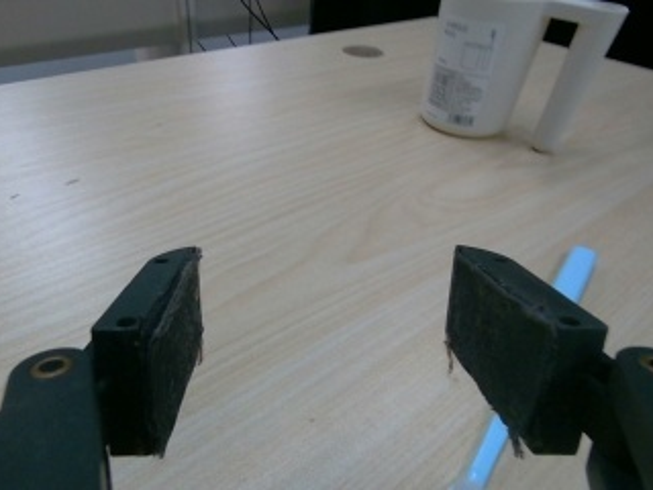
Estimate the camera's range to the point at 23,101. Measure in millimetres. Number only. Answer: 341
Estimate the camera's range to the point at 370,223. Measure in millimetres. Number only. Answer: 254
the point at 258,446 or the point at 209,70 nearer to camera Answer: point at 258,446
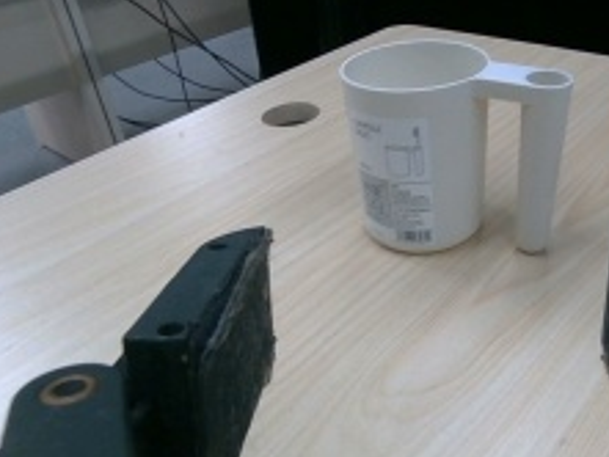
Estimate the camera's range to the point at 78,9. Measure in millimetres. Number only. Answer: 1516
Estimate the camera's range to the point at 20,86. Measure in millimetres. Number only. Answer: 1506
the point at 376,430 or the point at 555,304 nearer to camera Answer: point at 376,430
